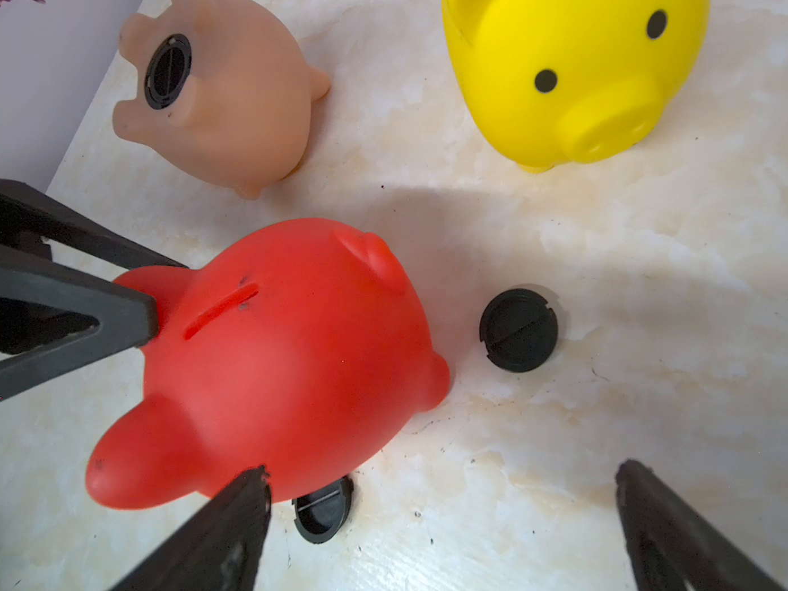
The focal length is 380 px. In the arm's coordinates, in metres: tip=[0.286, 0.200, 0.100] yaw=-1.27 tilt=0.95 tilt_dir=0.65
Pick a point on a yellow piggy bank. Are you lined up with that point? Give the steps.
Yellow piggy bank: pixel (576, 44)
Going straight down, the gripper lands at: (527, 471)
Error right in the image: about 0.047 m
Error up in the image: about 0.126 m
Image right, in the arm's axes = (cos(yaw), sin(yaw)) = (cos(-1.27), sin(-1.27)) = (0.296, -0.955)
Image up, in the arm's axes = (-sin(yaw), cos(yaw)) = (0.955, 0.296)
Move = error right * image right + error up * image up = 0.047 * (0.296, -0.955) + 0.126 * (0.955, 0.296) = (0.134, -0.008) m
Goal = tip + move = (0.286, 0.200) + (0.134, -0.008) = (0.420, 0.192) m
Length of the move = sqrt(0.134^2 + (-0.008)^2) = 0.134 m
Lined up (within 0.02 m)? 0.134 >= 0.02, so no
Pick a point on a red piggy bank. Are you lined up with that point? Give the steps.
Red piggy bank: pixel (288, 357)
Going straight down, the gripper lands at: (527, 471)
Error right in the image: about -0.052 m
Error up in the image: about 0.033 m
Image right, in the arm's axes = (cos(yaw), sin(yaw)) = (cos(-1.27), sin(-1.27)) = (0.296, -0.955)
Image up, in the arm's axes = (-sin(yaw), cos(yaw)) = (0.955, 0.296)
Move = error right * image right + error up * image up = -0.052 * (0.296, -0.955) + 0.033 * (0.955, 0.296) = (0.016, 0.059) m
Goal = tip + move = (0.286, 0.200) + (0.016, 0.059) = (0.302, 0.259) m
Length of the move = sqrt(0.016^2 + 0.059^2) = 0.061 m
Lined up (within 0.02 m)? 0.061 >= 0.02, so no
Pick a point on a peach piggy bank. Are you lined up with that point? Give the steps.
Peach piggy bank: pixel (217, 87)
Going straight down, the gripper lands at: (527, 471)
Error right in the image: about -0.140 m
Error up in the image: about 0.183 m
Image right, in the arm's axes = (cos(yaw), sin(yaw)) = (cos(-1.27), sin(-1.27)) = (0.296, -0.955)
Image up, in the arm's axes = (-sin(yaw), cos(yaw)) = (0.955, 0.296)
Move = error right * image right + error up * image up = -0.140 * (0.296, -0.955) + 0.183 * (0.955, 0.296) = (0.133, 0.188) m
Goal = tip + move = (0.286, 0.200) + (0.133, 0.188) = (0.419, 0.388) m
Length of the move = sqrt(0.133^2 + 0.188^2) = 0.230 m
Lined up (within 0.02 m)? 0.230 >= 0.02, so no
